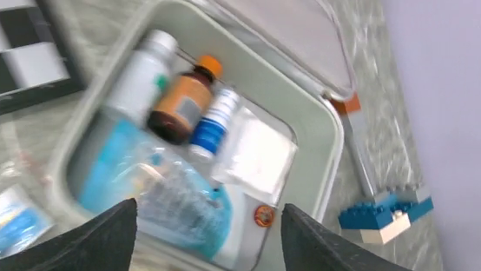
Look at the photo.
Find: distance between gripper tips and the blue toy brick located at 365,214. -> 360 millimeters.
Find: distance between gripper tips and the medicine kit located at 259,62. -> 247 millimeters.
